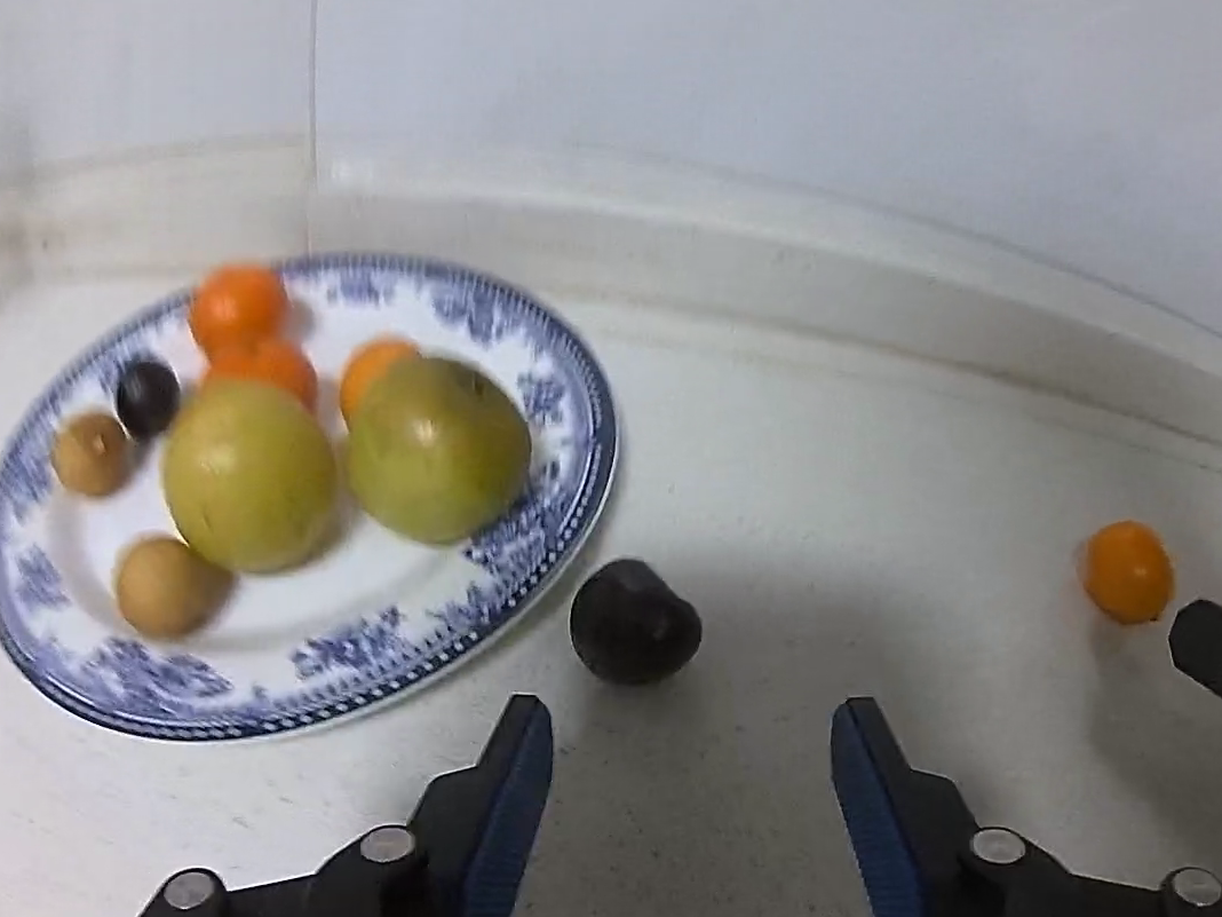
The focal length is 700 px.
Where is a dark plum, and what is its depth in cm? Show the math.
Pixel: (634, 634)
Endpoints: (582, 585), (677, 671)
Span in pixels = sqrt((677 - 582)^2 + (671 - 585)^2) = 128 px
Physical span: about 3.0 cm
Distance from the camera = focal length * physical span / span in pixels = 700 * 3.0 / 128 = 16.4 cm
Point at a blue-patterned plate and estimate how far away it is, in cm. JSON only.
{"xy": [516, 603], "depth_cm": 16.3}
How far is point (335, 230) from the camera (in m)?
0.266
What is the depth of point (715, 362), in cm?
27.7
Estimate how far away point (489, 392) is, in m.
0.172
